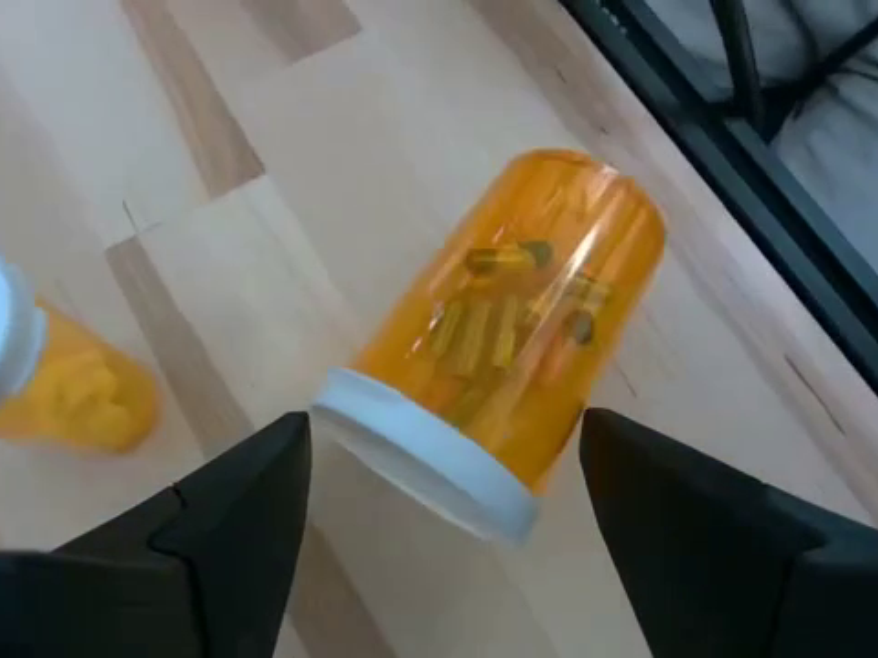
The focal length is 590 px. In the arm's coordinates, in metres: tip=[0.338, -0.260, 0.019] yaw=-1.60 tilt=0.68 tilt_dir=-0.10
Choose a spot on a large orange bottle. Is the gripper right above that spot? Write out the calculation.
Large orange bottle: pixel (505, 346)
Spot straight below the gripper: (447, 438)
Gap right in the picture ≈ 0.009 m
Gap up in the picture ≈ 0.013 m
Picture right, in the arm's axes = (cos(yaw), sin(yaw)) = (cos(-1.60), sin(-1.60)) = (-0.029, -1.000)
Picture up, in the arm's axes = (-sin(yaw), cos(yaw)) = (1.000, -0.029)
Move = gap right × picture right + gap up × picture up = 0.009 × (-0.029, -1.000) + 0.013 × (1.000, -0.029) = (0.013, -0.009) m
Goal = tip + move = (0.338, -0.260) + (0.013, -0.009) = (0.351, -0.269) m
Distance to move = √(0.013² + (-0.009)²) = 0.016 m
Lined up (within 0.02 m)? 0.016 < 0.02, so yes
